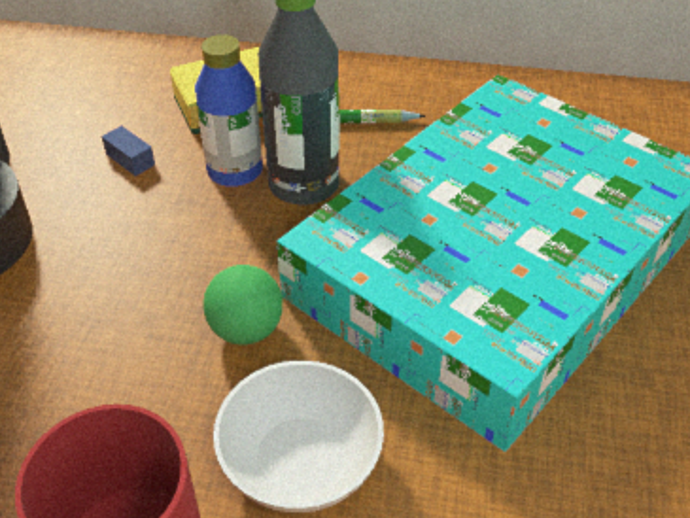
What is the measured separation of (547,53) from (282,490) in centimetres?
65.2

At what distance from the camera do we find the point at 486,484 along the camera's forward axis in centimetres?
54.8

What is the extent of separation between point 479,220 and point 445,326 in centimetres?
10.4

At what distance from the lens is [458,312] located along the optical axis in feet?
1.858

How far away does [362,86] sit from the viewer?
2.788 feet

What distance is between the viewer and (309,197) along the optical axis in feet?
2.372

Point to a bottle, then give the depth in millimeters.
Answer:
(227,114), 690 millimeters

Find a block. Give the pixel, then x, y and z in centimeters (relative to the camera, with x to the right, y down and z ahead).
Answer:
(129, 150), at (-18.9, -9.6, 74.8)

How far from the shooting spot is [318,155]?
0.695 m

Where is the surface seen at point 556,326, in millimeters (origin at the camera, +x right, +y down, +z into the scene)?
(135, 42, 559)

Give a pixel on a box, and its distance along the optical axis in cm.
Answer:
(496, 250), 60.6 cm

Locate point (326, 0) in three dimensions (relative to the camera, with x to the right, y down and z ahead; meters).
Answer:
(-0.022, -0.302, 0.996)

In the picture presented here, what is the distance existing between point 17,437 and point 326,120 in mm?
322

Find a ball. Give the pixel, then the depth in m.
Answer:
(242,305), 0.585 m

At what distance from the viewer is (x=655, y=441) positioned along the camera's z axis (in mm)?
570

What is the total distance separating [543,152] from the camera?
0.681 metres

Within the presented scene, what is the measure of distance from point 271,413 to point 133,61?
1.541 ft

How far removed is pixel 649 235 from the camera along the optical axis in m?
0.616
